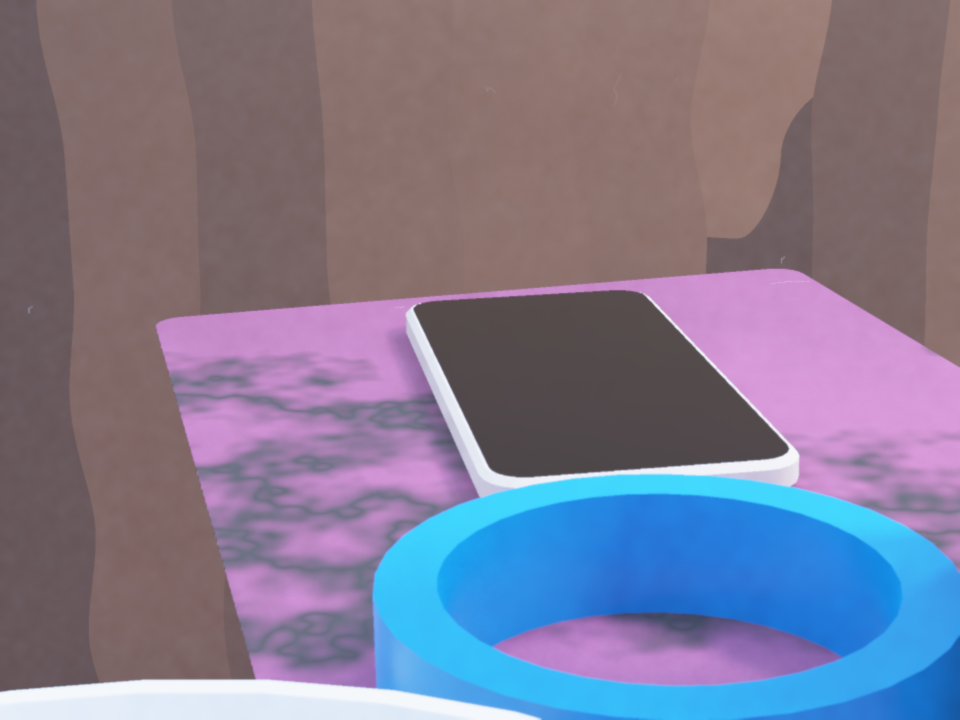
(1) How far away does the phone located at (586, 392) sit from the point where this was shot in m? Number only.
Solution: 0.447
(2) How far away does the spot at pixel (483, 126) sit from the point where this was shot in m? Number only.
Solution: 0.662
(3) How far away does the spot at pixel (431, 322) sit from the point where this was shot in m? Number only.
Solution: 0.507
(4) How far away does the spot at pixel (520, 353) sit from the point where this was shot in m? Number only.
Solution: 0.478
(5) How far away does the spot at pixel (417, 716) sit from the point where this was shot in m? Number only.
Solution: 0.207
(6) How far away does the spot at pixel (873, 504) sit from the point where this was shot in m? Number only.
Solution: 0.397
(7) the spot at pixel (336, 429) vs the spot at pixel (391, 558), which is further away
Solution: spot at pixel (336, 429)
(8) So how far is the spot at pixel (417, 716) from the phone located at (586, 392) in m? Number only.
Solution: 0.244
